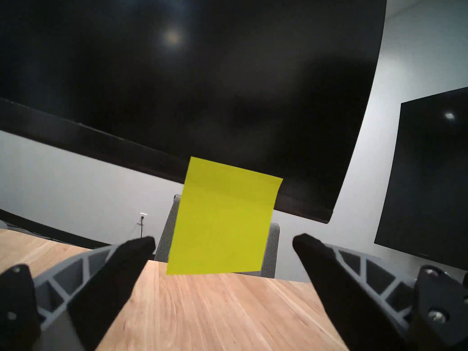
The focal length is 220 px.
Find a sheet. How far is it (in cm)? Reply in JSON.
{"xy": [224, 218], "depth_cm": 14.9}
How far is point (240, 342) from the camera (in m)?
0.334
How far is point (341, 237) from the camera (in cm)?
167.3
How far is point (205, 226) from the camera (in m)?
0.143
